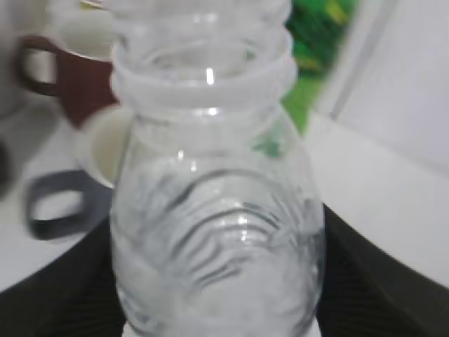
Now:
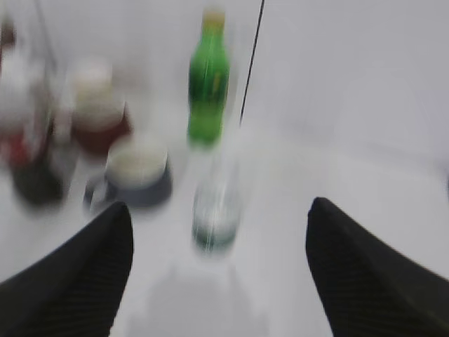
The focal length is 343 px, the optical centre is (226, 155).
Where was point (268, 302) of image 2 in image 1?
out of view
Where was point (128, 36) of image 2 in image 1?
out of view
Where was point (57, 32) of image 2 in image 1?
out of view
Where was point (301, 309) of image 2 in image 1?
out of view
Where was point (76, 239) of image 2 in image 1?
on the gripper
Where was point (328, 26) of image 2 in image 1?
out of view
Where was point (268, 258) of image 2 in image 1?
out of view
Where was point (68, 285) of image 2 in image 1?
on the gripper
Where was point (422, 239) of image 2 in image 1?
out of view
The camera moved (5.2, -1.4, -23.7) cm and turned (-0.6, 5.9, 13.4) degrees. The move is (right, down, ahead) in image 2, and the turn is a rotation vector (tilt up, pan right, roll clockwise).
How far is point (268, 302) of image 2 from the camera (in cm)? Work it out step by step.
In image 1: out of view, so can't triangulate
Estimated depth ~ 41.3 cm
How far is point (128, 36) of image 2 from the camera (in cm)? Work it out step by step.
In image 1: out of view, so can't triangulate
Estimated depth ~ 59.8 cm
